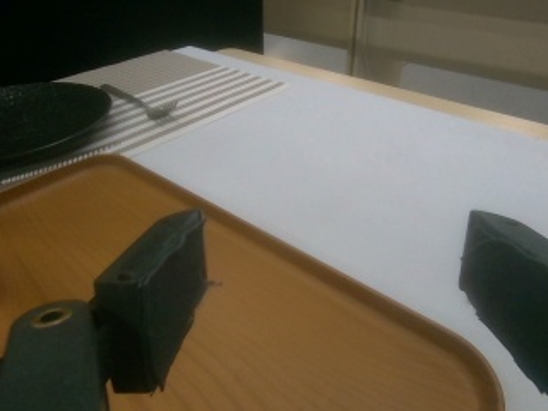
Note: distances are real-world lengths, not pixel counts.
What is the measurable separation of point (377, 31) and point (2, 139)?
1504 millimetres

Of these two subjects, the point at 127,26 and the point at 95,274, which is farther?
the point at 127,26

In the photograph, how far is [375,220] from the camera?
29.5 cm

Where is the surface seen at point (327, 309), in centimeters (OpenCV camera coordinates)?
(3.3, 6.3, 22.5)

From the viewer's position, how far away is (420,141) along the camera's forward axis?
15.55 inches

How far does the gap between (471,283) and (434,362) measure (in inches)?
5.07

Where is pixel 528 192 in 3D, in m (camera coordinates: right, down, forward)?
(0.227, -0.011, 0.316)

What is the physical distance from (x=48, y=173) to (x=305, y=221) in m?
0.231

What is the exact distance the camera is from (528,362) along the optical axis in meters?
0.071

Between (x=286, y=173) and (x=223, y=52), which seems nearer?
(x=286, y=173)

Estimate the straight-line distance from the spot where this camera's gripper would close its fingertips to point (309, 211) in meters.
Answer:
0.196

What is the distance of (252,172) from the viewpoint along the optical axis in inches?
14.06

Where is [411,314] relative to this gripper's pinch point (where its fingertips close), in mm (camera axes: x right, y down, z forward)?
(62, 56, 96)

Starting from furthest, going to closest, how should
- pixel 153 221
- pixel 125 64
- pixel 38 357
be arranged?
pixel 125 64
pixel 153 221
pixel 38 357

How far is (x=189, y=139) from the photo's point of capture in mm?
413

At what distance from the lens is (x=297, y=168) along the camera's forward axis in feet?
1.175

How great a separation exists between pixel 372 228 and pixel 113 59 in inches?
25.70

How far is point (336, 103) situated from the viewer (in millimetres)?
477

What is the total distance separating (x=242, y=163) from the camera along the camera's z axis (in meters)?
0.369

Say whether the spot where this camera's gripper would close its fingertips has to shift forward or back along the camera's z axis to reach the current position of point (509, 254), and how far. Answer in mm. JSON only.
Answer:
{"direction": "back", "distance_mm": 35}

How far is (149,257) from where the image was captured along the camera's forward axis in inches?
2.85

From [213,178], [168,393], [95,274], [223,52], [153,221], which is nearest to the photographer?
[168,393]

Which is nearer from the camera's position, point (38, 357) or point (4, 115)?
point (38, 357)

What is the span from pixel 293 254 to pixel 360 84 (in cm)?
39.7

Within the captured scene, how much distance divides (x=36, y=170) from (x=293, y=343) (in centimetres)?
30.3

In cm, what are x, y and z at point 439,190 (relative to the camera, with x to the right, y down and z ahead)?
(14.7, -1.3, 32.2)

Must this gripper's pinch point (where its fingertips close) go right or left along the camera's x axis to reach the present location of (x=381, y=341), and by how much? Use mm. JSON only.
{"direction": "right", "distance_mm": 44}
